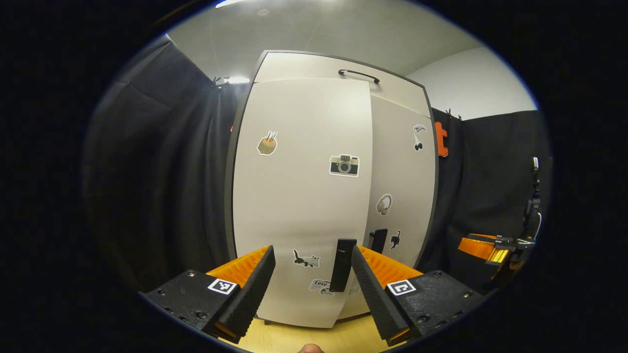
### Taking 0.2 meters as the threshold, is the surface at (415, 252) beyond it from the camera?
Yep.

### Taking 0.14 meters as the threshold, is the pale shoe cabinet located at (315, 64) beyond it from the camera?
Yep.

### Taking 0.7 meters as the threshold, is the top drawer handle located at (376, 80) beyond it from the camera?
Nope.

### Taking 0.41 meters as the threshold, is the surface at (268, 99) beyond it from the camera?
Nope.

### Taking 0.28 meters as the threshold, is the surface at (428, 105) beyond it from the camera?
Yep.

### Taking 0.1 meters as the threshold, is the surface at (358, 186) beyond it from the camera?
Yep.

